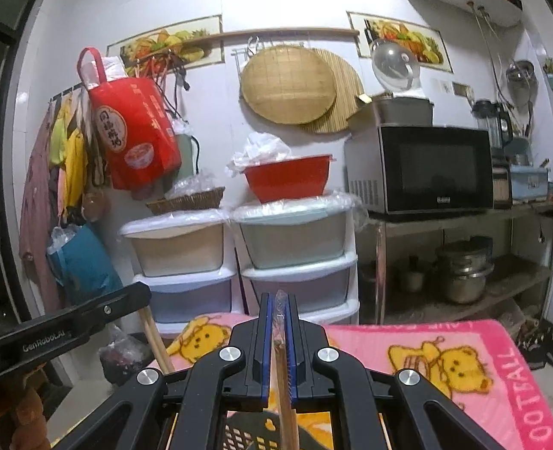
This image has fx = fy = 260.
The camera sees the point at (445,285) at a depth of 0.844 meters.
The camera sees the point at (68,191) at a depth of 0.848 meters.
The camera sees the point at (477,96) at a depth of 1.043 meters.
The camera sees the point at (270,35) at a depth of 0.950 meters.
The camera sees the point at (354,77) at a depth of 0.977 meters.
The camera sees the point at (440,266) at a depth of 0.874 meters.
